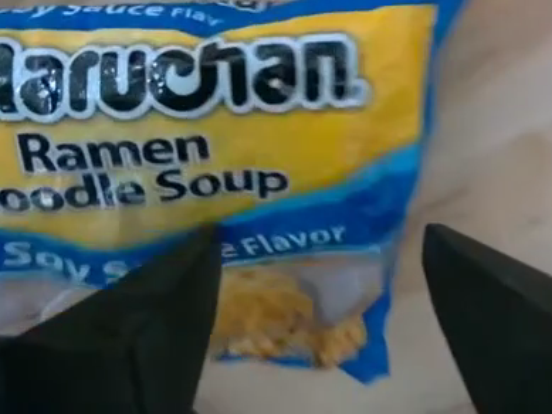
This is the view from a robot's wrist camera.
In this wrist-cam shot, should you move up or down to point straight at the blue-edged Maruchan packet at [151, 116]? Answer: Up
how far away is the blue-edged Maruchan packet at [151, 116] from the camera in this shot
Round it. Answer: ~8 cm
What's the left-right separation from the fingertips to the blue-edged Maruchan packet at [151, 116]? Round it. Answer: 3 cm to the left
